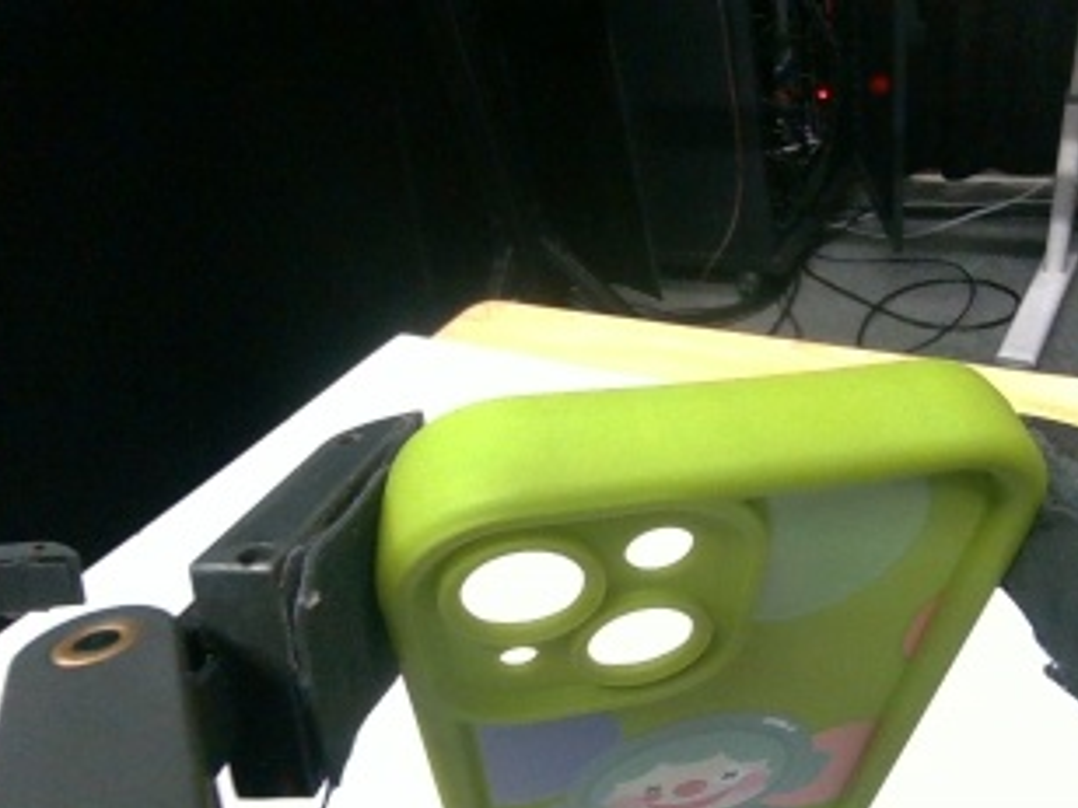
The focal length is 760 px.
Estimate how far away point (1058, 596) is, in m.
0.084
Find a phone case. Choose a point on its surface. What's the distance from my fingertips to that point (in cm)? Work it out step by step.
Where the fingertips would meet: pixel (695, 475), depth ~ 11.2 cm
Phone case: pixel (694, 561), depth ~ 8.2 cm
Ahead = object depth - fingertip depth = 8.2 - 11.2 = -3.0 cm
Right of the fingertips ~ -0.2 cm
Down from the fingertips ~ 0.7 cm
Straight-line distance = sqrt(ahead**2 + right**2 + down**2) = sqrt((-3.0)**2 + (-0.2)**2 + 0.7**2) = 3.1 cm
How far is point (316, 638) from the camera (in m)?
0.067
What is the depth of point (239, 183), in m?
1.132
